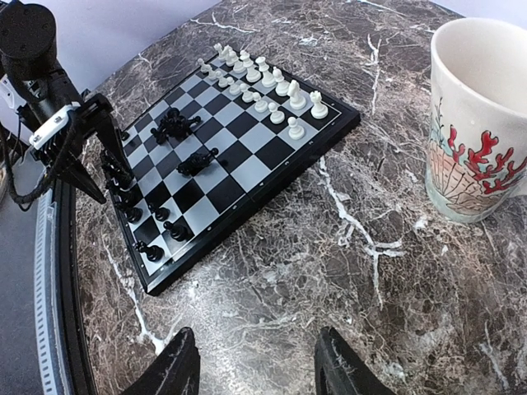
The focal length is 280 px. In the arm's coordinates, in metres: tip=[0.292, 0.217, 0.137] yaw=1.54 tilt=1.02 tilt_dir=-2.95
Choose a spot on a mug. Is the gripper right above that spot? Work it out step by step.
Mug: pixel (476, 158)
Going straight down, the gripper lands at: (312, 343)
Offset right in the picture ≈ 0.120 m
Offset up in the picture ≈ 0.079 m
Picture right, in the arm's axes = (cos(yaw), sin(yaw)) = (cos(1.54), sin(1.54)) = (0.031, 1.000)
Picture up, in the arm's axes = (-sin(yaw), cos(yaw)) = (-1.000, 0.031)
Move = offset right · picture right + offset up · picture up = 0.120 · (0.031, 1.000) + 0.079 · (-1.000, 0.031) = (-0.075, 0.122) m
New position = tip + move = (0.292, 0.217) + (-0.075, 0.122) = (0.217, 0.339) m
Distance to move = √((-0.075)² + 0.122²) = 0.143 m
Lined up (within 0.02 m)? 0.143 ≥ 0.02, so no
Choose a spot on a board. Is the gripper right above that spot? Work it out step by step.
Board: pixel (258, 160)
Going straight down, the gripper lands at: (312, 343)
Offset right in the picture ≈ -0.037 m
Offset up in the picture ≈ 0.172 m
Picture right, in the arm's axes = (cos(yaw), sin(yaw)) = (cos(1.54), sin(1.54)) = (0.031, 1.000)
Picture up, in the arm's axes = (-sin(yaw), cos(yaw)) = (-1.000, 0.031)
Move = offset right · picture right + offset up · picture up = -0.037 · (0.031, 1.000) + 0.172 · (-1.000, 0.031) = (-0.173, -0.032) m
New position = tip + move = (0.292, 0.217) + (-0.173, -0.032) = (0.119, 0.185) m
Distance to move = √((-0.173)² + (-0.032)²) = 0.176 m
Lined up (within 0.02 m)? 0.176 ≥ 0.02, so no
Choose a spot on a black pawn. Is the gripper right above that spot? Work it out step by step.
Black pawn: pixel (178, 230)
Going straight down, the gripper lands at: (312, 343)
Offset right in the picture ≈ -0.119 m
Offset up in the picture ≈ 0.106 m
Picture right, in the arm's axes = (cos(yaw), sin(yaw)) = (cos(1.54), sin(1.54)) = (0.031, 1.000)
Picture up, in the arm's axes = (-sin(yaw), cos(yaw)) = (-1.000, 0.031)
Move = offset right · picture right + offset up · picture up = -0.119 · (0.031, 1.000) + 0.106 · (-1.000, 0.031) = (-0.110, -0.116) m
New position = tip + move = (0.292, 0.217) + (-0.110, -0.116) = (0.182, 0.101) m
Distance to move = √((-0.110)² + (-0.116)²) = 0.160 m
Lined up (within 0.02 m)? 0.160 ≥ 0.02, so no
